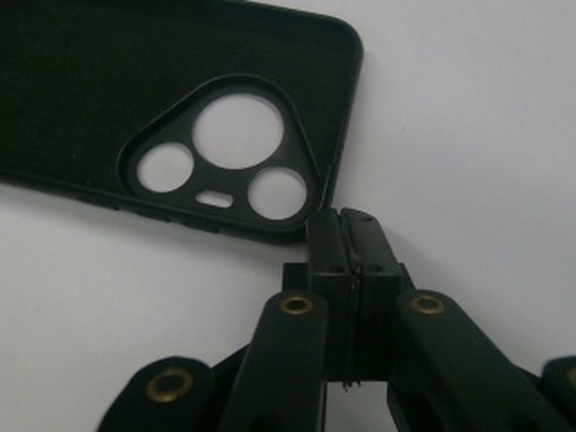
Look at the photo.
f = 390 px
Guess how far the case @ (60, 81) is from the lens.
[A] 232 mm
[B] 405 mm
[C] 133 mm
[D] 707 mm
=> [C]
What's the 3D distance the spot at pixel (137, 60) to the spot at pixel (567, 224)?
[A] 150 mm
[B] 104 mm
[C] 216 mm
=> [A]
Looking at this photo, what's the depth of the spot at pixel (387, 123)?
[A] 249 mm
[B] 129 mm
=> [B]
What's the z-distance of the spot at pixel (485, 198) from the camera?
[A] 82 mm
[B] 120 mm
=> [B]
